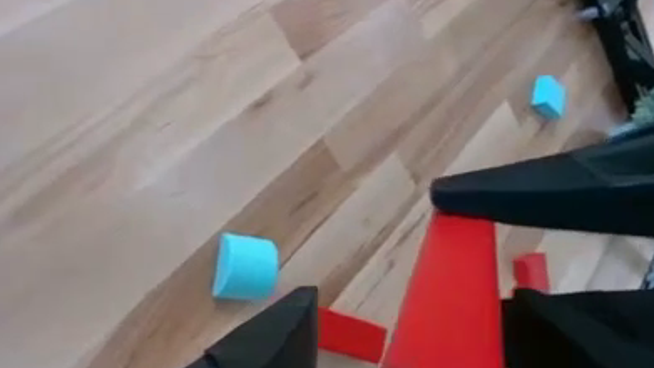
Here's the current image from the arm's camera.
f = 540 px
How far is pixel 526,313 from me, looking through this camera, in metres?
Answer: 0.094 metres
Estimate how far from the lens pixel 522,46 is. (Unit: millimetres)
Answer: 505 millimetres
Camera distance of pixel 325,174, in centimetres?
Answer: 35.7 centimetres
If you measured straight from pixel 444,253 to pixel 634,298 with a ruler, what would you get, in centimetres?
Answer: 7.4 centimetres
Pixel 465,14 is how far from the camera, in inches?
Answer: 18.0 inches
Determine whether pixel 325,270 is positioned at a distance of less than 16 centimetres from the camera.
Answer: no
